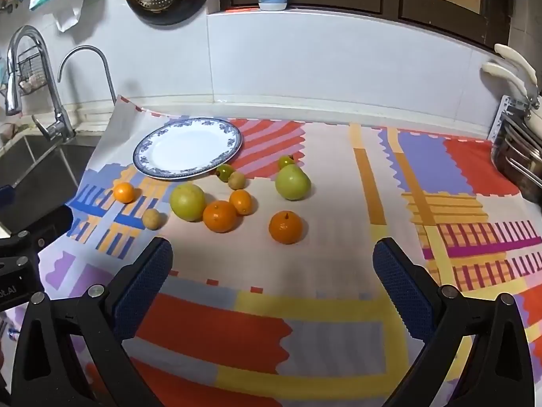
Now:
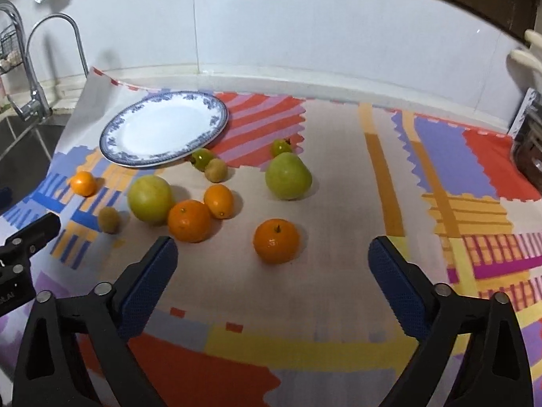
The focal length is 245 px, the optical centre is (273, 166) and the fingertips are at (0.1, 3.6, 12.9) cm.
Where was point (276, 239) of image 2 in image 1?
[285, 224]
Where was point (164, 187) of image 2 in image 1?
[199, 192]
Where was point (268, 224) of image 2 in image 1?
[279, 214]
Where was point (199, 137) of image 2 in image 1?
[220, 156]
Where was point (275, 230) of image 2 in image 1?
[285, 217]
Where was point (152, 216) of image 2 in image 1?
[190, 214]
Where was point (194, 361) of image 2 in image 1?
[225, 317]
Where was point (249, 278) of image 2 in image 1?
[266, 255]
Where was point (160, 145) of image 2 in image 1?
[187, 162]
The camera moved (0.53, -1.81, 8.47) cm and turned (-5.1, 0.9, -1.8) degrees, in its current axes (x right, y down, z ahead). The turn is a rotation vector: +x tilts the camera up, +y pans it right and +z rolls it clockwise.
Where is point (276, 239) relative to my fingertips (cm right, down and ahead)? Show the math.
Same point in image 1: (285, 224)
Lens distortion: small
Without the rotation = (285, 224) rotated by (5.1, -0.9, 1.8) degrees = (280, 202)
Parallax in y = 202 - 239 = -37 px
Pixels from centre = 202 - 166 = 36 px
Depth = (focal length · move down - pixels from centre · move ahead) / parallax = (245 · (-1.81) - 36 · 8.47) / (-37) = (-443.45 - 304.92) / (-37) = -748.37 / (-37) = 20.2 cm
Right of the camera ≈ 0.2 cm
Down from the camera ≈ 6.3 cm
From the fingertips = (right, down, depth) - fingertips = (0.2, 6.3, 20.2) - (0.1, 3.6, 12.9) = (0.1, 2.7, 7.3) cm
Would the fingertips close on that exact spot? no
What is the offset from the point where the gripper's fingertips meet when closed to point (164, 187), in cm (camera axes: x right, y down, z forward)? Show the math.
Same point in image 1: (199, 192)
Lens distortion: too large to triangulate
Estimated depth ≈ 22.3 cm
Right of the camera ≈ -10.7 cm
Down from the camera ≈ 2.1 cm
From the fingertips = (right, down, depth) - fingertips = (-10.7, 2.1, 22.3) - (0.1, 3.6, 12.9) = (-10.8, -1.5, 9.4) cm
Would the fingertips close on that exact spot? no
